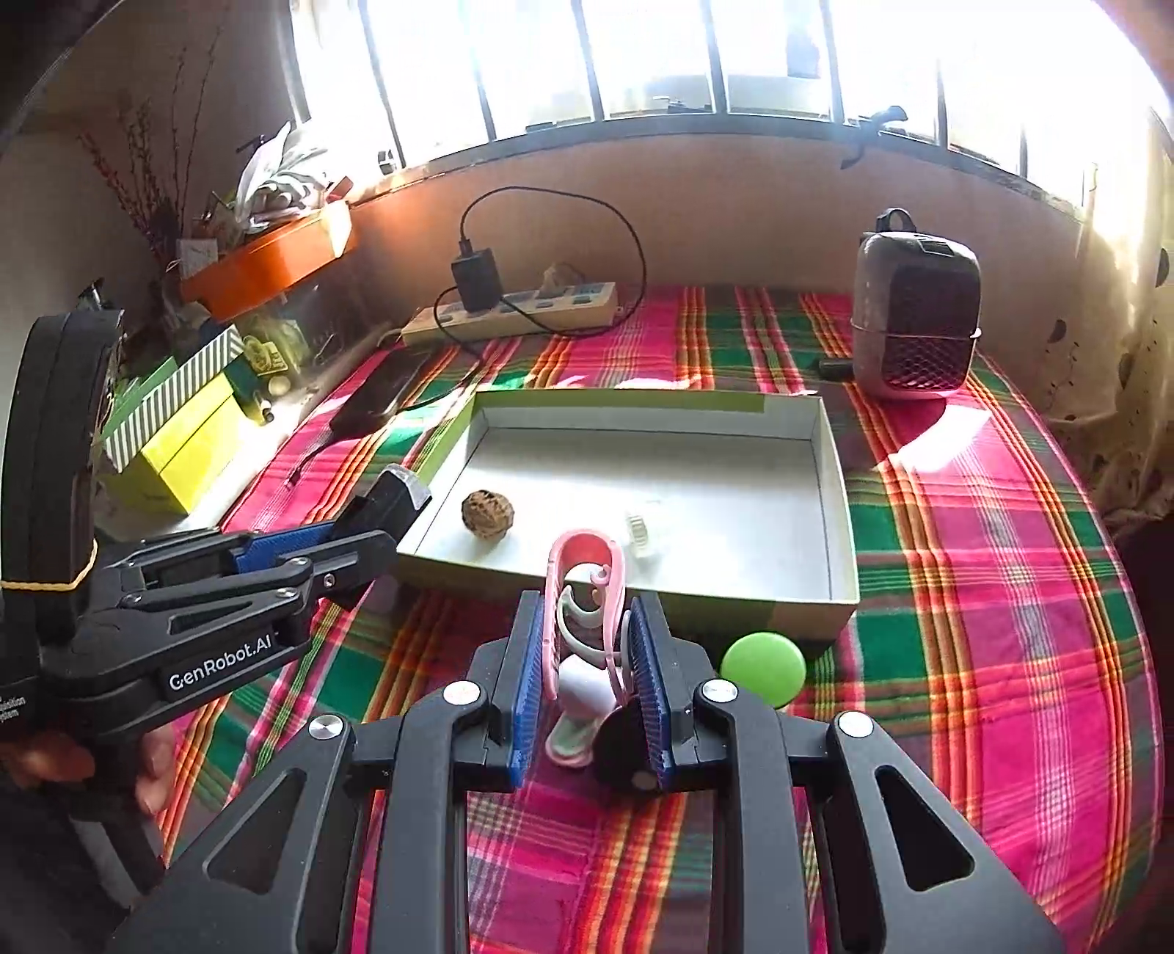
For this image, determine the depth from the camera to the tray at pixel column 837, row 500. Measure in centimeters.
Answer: It's 20.7 cm away.
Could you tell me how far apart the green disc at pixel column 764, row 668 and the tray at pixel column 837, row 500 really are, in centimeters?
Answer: About 10.4 cm apart.
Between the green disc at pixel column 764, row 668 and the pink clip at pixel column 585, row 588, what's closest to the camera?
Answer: The pink clip, I think.
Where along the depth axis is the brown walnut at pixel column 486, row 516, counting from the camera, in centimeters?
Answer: It's 24.2 cm away.
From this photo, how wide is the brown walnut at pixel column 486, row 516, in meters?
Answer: Approximately 0.030 m.
